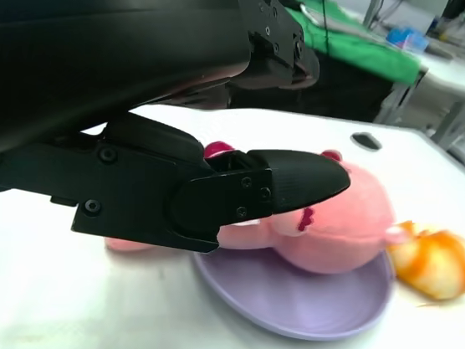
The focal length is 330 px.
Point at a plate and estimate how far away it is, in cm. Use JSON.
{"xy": [293, 306], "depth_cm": 29.0}
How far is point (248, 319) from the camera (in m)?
0.256
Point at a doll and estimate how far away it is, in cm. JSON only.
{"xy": [344, 222], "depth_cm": 26.9}
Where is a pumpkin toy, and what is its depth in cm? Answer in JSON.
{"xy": [431, 262], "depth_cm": 33.6}
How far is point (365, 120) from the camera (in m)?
1.003
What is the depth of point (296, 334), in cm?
24.9
